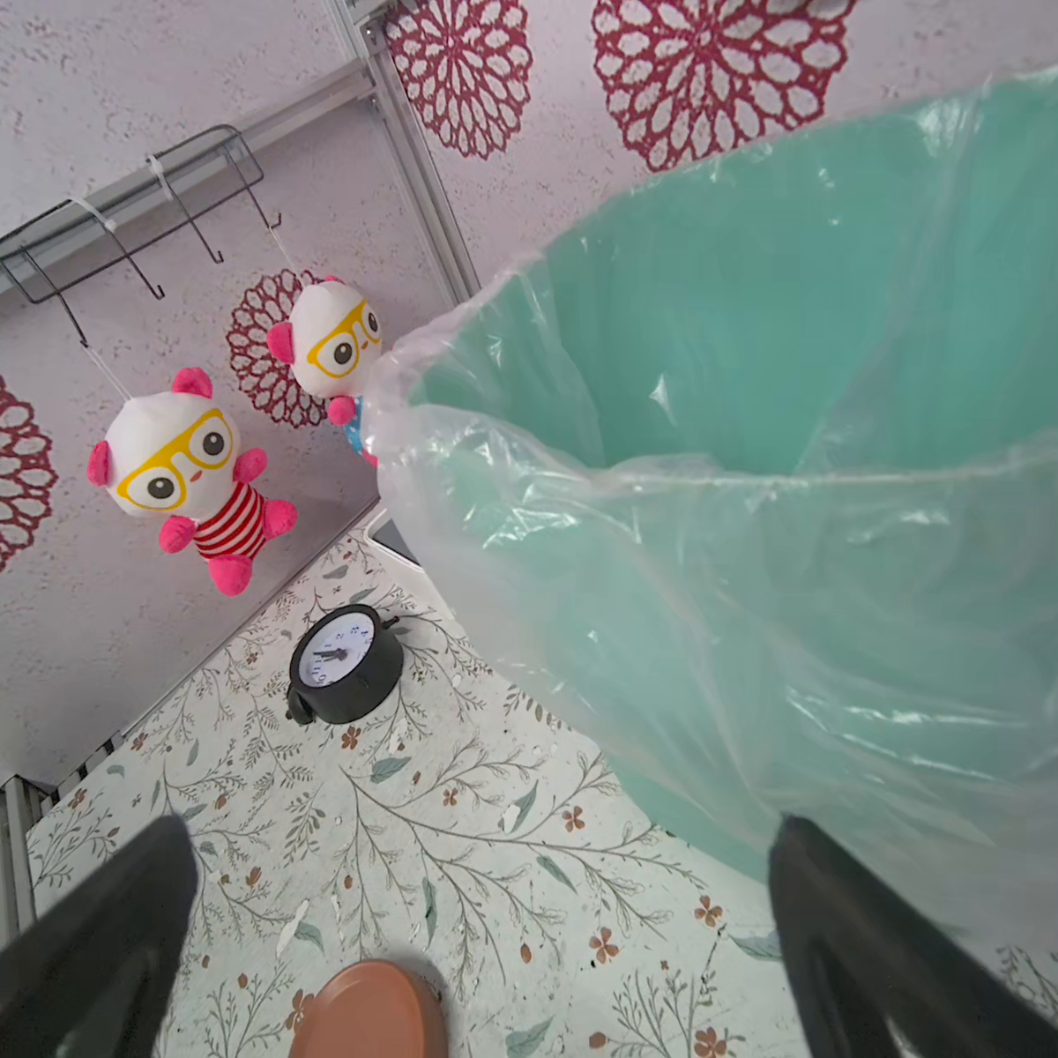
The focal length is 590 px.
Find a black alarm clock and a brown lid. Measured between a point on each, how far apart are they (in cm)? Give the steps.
Black alarm clock: pixel (346, 663), depth ≈ 47.9 cm
Brown lid: pixel (376, 1016), depth ≈ 30.4 cm
Gap across the image ≈ 14.1 cm
Depth gap = 47.9 - 30.4 = 17.5 cm
Total distance = √(gap across the image² + depth gap²) = √(14.1² + 17.5²) = 22.5 cm
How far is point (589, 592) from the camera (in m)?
0.146
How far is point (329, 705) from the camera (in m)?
0.471
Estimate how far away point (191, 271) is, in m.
0.616
